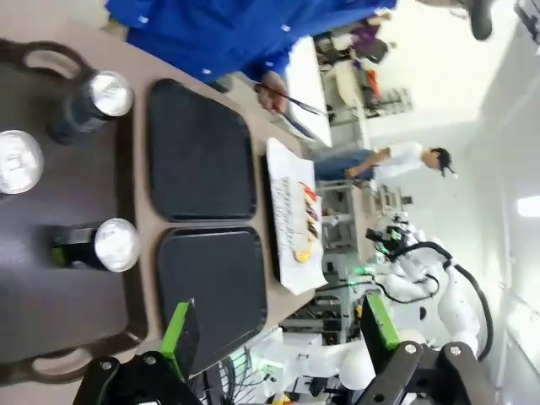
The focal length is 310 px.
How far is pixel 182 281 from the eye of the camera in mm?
509

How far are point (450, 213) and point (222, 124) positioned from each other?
463.5cm

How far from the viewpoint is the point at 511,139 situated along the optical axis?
309.0 cm

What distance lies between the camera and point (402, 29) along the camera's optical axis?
331.7 centimetres

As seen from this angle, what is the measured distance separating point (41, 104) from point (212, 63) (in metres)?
0.45

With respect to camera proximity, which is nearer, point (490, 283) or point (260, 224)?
point (260, 224)

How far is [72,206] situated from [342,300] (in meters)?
2.51

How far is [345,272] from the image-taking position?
2.69 m

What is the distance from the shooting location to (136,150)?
0.45 metres

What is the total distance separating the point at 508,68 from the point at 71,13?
14.567ft

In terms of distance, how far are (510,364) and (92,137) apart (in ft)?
17.48

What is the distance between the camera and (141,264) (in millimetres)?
434

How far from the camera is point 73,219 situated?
1.112 ft

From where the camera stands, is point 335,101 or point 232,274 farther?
point 335,101

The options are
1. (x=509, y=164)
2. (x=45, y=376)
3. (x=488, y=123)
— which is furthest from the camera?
(x=488, y=123)

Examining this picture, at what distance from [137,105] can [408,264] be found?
938 mm

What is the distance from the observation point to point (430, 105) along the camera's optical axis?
13.066ft

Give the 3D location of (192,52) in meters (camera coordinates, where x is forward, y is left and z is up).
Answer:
(0.618, 0.174, 0.348)

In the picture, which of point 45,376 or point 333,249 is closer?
point 45,376

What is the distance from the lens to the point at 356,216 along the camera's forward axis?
268.2cm

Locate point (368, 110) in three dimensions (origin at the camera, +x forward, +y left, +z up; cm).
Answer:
(440.9, -151.9, 147.6)

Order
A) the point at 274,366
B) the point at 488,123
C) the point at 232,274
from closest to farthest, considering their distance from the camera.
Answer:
the point at 232,274 < the point at 274,366 < the point at 488,123

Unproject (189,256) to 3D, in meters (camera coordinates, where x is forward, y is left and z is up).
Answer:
(0.536, 0.145, -0.091)
